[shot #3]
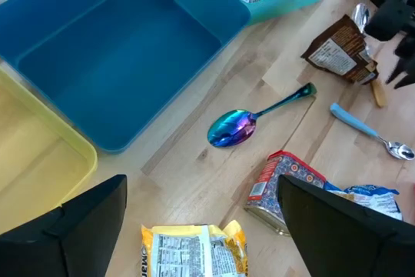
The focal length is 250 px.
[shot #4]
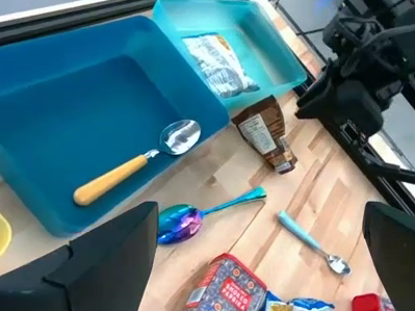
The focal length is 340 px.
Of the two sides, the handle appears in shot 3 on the right.
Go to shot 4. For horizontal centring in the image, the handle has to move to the right.
